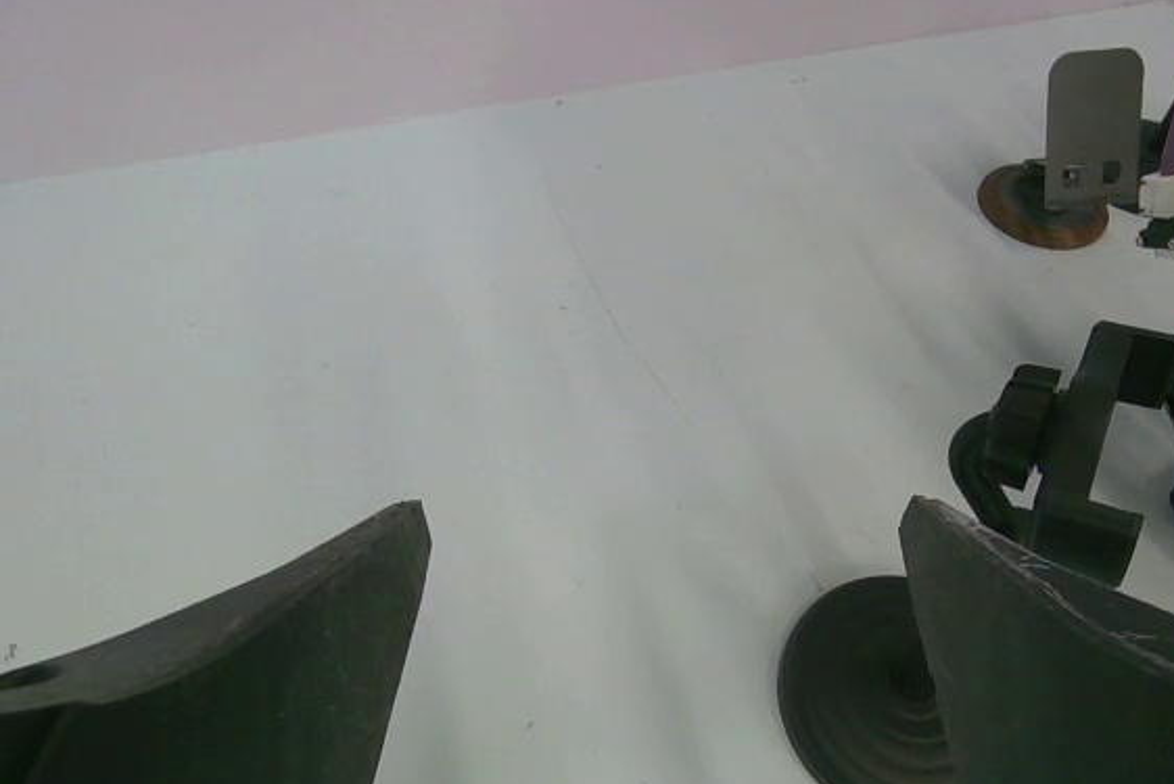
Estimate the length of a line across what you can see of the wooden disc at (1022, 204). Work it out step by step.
True span ≈ 9.1 cm
Endpoints: (980, 185), (1098, 238)
Apparent span = sqrt((1098 - 980)^2 + (238 - 185)^2) = 129 px
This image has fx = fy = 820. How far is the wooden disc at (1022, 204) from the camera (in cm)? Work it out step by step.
Depth = focal length * true span / apparent span = 820 * 9.1 / 129 = 57.8 cm
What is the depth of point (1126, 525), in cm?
19.6
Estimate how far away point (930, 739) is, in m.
0.354
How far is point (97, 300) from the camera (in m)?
0.501
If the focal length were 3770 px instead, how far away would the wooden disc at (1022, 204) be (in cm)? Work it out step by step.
Depth = focal length * true span / apparent span = 3770 * 9.1 / 129 = 265.9 cm
